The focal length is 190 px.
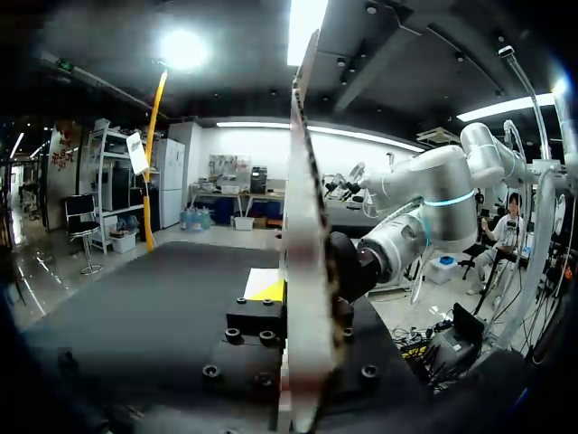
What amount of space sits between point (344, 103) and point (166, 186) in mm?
4345

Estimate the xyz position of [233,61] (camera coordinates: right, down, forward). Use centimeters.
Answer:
(-105.0, -275.9, 258.8)

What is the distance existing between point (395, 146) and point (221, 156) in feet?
17.02

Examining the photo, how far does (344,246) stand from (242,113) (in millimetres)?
5078

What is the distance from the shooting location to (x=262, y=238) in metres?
3.62

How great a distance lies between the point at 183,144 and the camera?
13.740ft

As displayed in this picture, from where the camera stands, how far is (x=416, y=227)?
29.2 cm

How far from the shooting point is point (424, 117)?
371.3 centimetres

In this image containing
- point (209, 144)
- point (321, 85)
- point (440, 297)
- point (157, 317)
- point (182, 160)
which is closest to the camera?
point (157, 317)

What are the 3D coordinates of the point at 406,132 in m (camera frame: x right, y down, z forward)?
(3.443, -2.362, 4.542)

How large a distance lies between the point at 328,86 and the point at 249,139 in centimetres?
249.1

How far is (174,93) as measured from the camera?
337.5 centimetres

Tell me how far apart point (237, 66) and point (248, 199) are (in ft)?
10.03

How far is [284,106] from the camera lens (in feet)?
14.56

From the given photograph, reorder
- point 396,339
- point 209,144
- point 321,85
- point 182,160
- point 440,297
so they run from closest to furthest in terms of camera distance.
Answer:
1. point 396,339
2. point 440,297
3. point 321,85
4. point 182,160
5. point 209,144

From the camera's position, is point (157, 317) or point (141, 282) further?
point (141, 282)

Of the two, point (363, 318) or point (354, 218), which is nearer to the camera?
point (363, 318)

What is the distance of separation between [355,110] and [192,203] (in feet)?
16.03

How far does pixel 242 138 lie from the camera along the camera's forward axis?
189.99 inches

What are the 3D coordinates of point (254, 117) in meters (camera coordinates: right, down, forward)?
(-0.941, -2.458, 4.447)

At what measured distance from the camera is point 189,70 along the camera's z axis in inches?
101.88

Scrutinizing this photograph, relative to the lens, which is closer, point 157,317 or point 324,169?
point 157,317

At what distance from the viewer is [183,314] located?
0.921 feet
